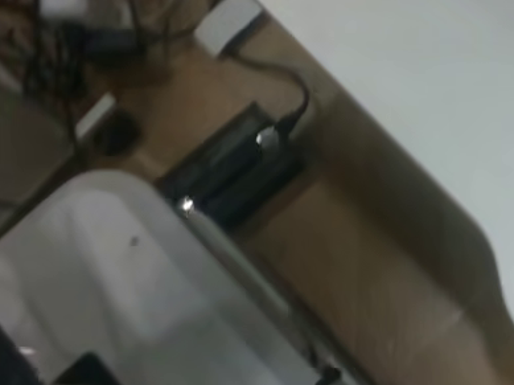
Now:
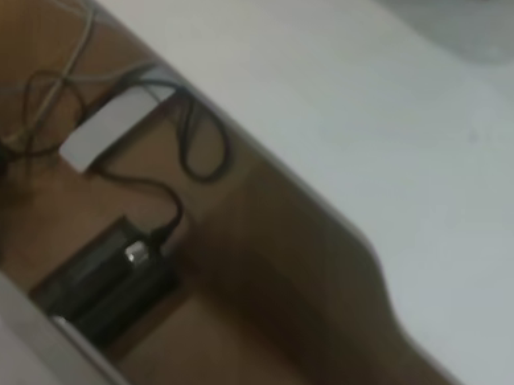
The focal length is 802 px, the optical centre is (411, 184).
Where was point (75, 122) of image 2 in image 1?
[209, 4]
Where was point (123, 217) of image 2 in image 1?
[254, 103]
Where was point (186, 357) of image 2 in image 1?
[312, 238]
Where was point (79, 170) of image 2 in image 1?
[214, 52]
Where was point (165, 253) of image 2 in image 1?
[293, 137]
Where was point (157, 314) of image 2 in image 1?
[286, 196]
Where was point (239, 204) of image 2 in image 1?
hidden
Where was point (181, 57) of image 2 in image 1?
[309, 31]
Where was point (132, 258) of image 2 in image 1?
[263, 144]
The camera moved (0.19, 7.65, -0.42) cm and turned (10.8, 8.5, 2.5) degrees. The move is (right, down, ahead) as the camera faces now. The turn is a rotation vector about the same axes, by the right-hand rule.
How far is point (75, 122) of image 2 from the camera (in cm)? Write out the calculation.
Match in image 1: (209, 4)
Lens distortion: small
Without the rotation = (209, 4) rotated by (-10.8, -8.5, -2.5) degrees = (78, 165)
Disparity in y = 165 - 122 = 43 px
Pixels from centre = 165 - 184 = -19 px
Depth = (focal length * move down - pixels from centre * move ahead) / disparity = (802 * 7.65 - (-19) * (-0.42)) / 43 = (6135.3 - 7.98) / 43 = 6127.32 / 43 = 142.5 cm
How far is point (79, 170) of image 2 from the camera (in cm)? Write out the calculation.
Match in image 1: (214, 52)
Lens distortion: small
Without the rotation = (214, 52) rotated by (-10.8, -8.5, -2.5) degrees = (83, 214)
Disparity in y = 214 - 170 = 44 px
Pixels from centre = 214 - 184 = 30 px
Depth = (focal length * move down - pixels from centre * move ahead) / disparity = (802 * 7.65 - 30 * (-0.42)) / 44 = (6135.3 - (-12.6)) / 44 = 6147.9 / 44 = 139.7 cm
